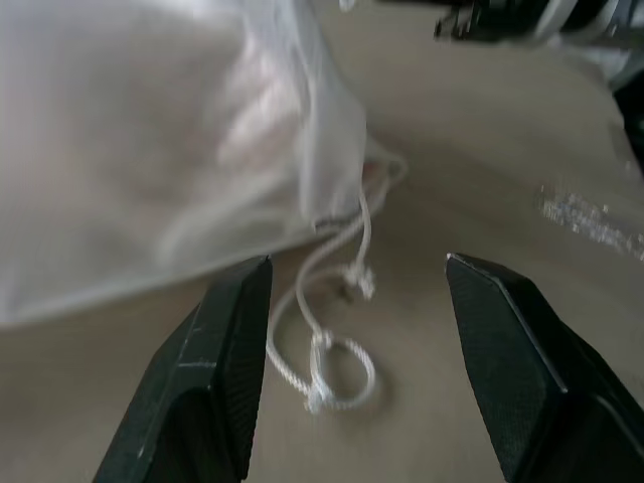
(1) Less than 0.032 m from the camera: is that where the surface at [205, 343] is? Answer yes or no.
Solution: no
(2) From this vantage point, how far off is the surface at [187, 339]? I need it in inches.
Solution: 2.6
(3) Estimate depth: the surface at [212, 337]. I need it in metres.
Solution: 0.066
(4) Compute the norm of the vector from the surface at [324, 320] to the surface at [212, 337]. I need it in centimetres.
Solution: 8.4
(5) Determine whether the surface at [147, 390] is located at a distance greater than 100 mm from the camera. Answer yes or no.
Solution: no
